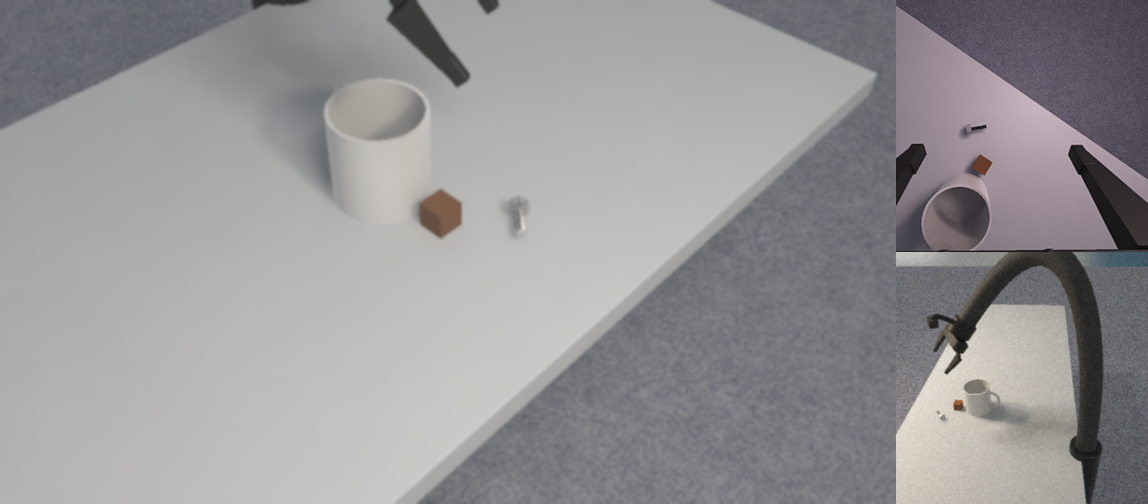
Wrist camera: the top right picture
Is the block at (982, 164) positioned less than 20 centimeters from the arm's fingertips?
yes
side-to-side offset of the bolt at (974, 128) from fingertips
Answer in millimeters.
46 millimeters to the left
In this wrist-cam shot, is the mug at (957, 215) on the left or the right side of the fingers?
left
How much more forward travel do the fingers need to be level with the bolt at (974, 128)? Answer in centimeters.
15.6 centimeters
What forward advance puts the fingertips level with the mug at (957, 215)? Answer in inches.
2.5 inches
